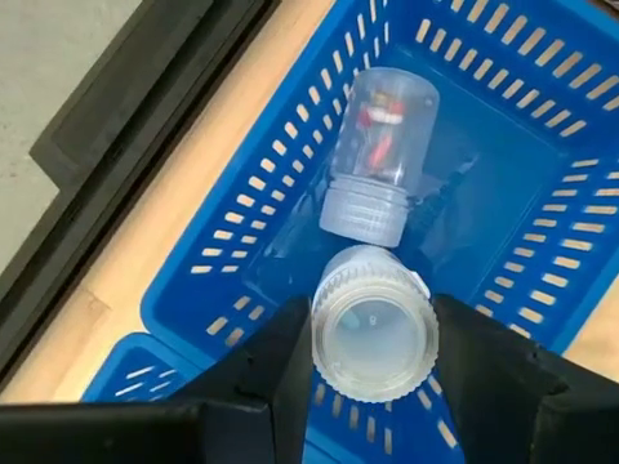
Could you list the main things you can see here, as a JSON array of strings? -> ["blue plastic baskets", "clear bottle with small colourful items inside", "bottle with a round translucent lid", "black gripper fingers", "light wooden surface", "black rail or edging"]
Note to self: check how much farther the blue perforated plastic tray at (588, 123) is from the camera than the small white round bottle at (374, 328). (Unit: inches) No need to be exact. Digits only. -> 2
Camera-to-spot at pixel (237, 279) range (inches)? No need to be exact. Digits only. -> 7
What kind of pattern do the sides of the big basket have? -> Rows of elongated slots
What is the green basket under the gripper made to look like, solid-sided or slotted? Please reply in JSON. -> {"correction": "the basket is blue, not green", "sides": "slotted"}
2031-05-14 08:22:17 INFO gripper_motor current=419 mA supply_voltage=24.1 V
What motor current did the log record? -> The log recorded a gripper motor current of 419 mA.
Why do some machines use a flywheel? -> A flywheel stores rotational energy and helps keep a machine's speed steady.
